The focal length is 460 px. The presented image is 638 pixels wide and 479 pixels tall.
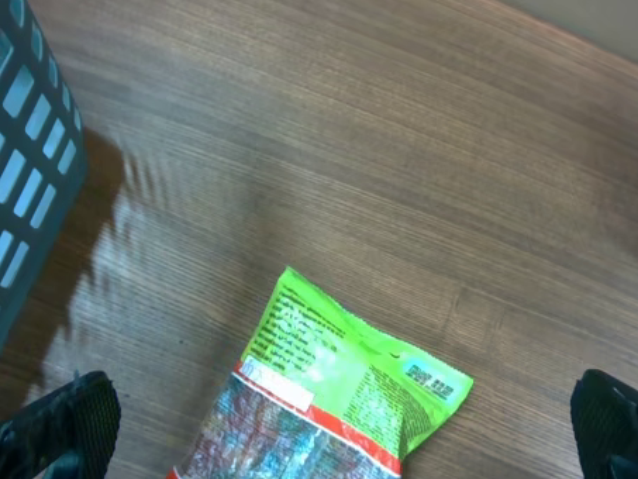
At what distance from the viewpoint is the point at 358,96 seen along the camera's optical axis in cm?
38.1

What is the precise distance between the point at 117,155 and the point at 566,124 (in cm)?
37.5

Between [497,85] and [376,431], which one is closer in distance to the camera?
[376,431]

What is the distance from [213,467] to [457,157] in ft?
0.937

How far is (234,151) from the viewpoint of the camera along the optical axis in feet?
1.166

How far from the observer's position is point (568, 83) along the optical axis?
40.6 centimetres

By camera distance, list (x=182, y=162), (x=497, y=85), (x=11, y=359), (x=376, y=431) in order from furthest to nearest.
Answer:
(x=497, y=85), (x=182, y=162), (x=11, y=359), (x=376, y=431)

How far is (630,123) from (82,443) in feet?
1.565

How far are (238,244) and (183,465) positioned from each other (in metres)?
0.144

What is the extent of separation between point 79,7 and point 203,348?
0.297m

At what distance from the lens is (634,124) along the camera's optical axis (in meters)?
0.399

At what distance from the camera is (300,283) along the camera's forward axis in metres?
0.297

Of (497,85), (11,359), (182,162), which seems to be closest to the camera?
(11,359)

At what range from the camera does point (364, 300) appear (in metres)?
0.329

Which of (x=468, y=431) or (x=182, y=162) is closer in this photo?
(x=468, y=431)

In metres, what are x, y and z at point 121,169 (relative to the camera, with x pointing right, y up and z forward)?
(-0.144, 0.051, 0.342)

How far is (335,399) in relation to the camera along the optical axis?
270 mm

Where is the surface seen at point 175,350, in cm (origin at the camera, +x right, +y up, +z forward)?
(-9.4, -7.3, 30.8)

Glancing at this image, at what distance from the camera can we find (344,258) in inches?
13.28

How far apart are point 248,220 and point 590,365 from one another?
27.7 centimetres

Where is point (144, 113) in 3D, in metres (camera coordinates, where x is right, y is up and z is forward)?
(-0.134, 0.097, 0.358)

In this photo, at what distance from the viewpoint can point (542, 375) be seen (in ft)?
1.062

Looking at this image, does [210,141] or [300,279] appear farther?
[210,141]
